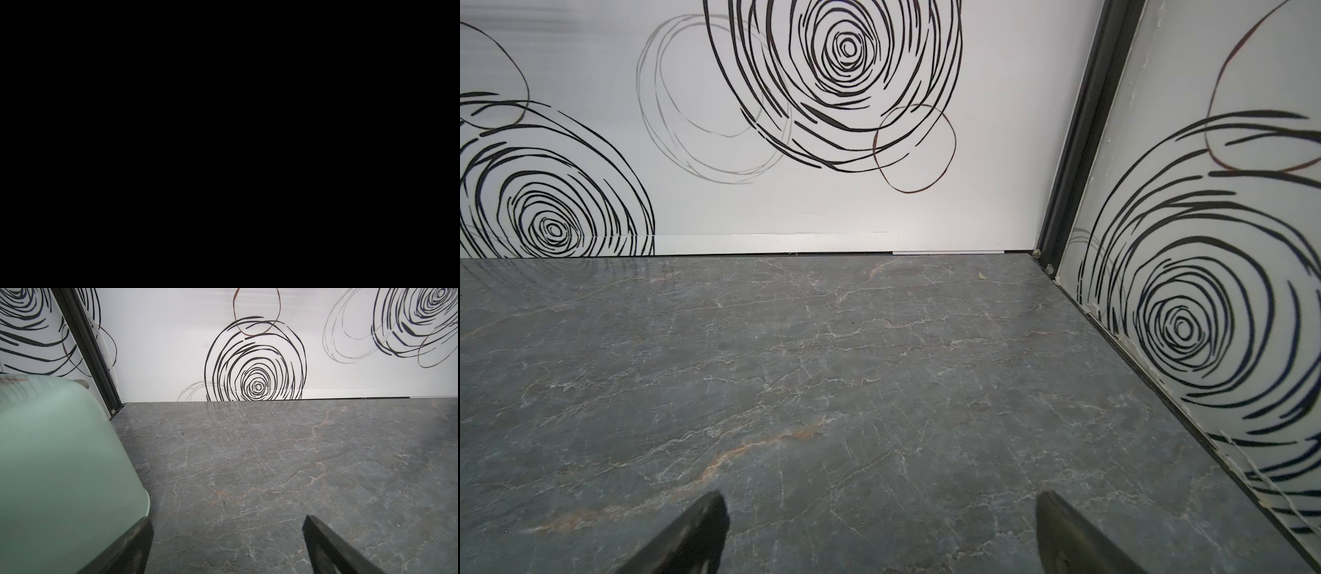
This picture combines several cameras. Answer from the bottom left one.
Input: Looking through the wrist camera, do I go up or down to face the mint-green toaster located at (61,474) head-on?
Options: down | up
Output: up
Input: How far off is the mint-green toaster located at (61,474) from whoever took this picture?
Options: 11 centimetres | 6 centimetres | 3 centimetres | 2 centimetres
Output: 11 centimetres
